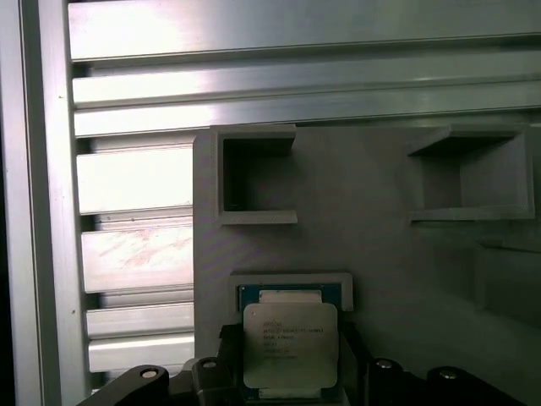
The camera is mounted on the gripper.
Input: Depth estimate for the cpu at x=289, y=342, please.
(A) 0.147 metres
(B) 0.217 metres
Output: (A)
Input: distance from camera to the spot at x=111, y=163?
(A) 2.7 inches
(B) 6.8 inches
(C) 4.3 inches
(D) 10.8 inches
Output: (B)
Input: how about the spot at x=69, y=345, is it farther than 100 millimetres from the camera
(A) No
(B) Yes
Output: (B)
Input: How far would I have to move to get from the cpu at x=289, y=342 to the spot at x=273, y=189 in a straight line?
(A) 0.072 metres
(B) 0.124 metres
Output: (A)
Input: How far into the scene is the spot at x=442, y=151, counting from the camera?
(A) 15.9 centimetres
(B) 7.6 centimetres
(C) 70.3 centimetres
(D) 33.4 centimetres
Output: (A)
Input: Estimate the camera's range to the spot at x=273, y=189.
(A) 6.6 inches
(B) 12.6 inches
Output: (A)
